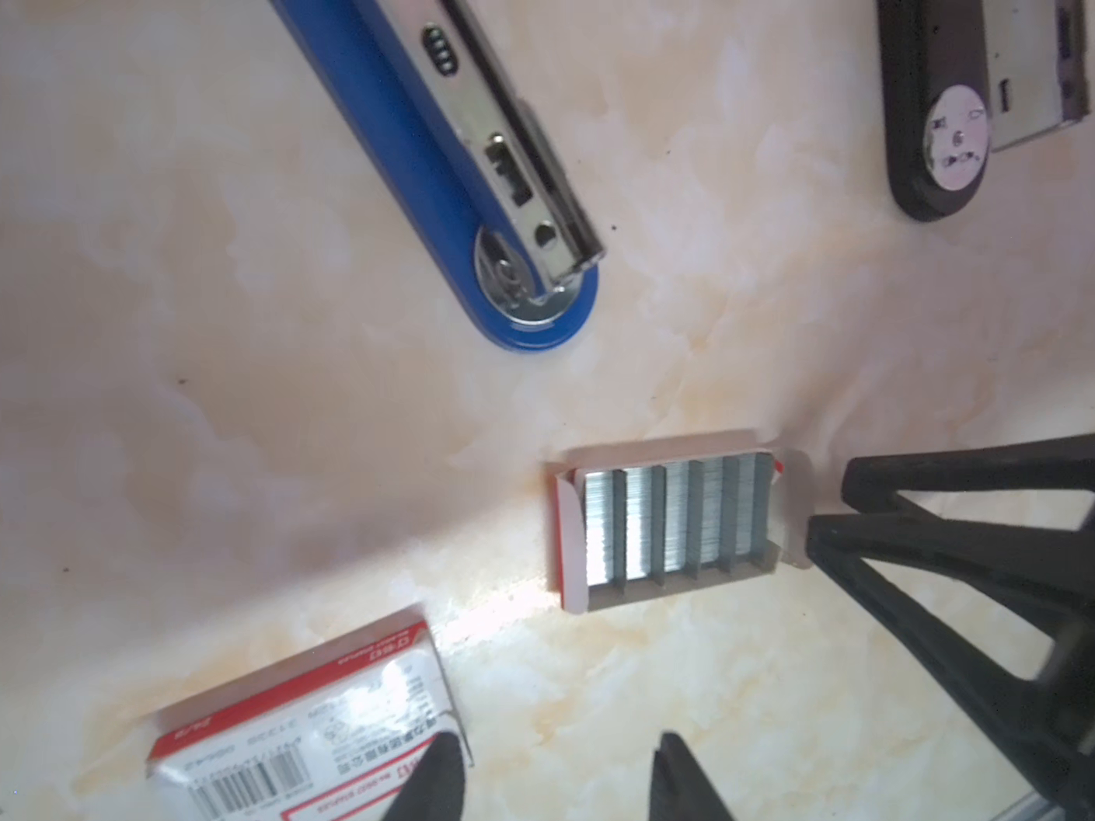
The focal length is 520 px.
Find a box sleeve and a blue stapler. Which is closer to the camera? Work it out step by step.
Box sleeve: at (312, 758), depth ≈ 13.3 cm
Blue stapler: at (458, 161), depth ≈ 10.9 cm
Depths: 10.9 < 13.3
Closer: blue stapler
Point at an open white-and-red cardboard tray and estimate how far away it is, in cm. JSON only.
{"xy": [566, 548], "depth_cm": 15.3}
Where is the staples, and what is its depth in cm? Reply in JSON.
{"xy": [675, 525], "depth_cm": 16.7}
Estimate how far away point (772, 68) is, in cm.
15.3
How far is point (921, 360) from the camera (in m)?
0.191
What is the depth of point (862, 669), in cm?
21.0
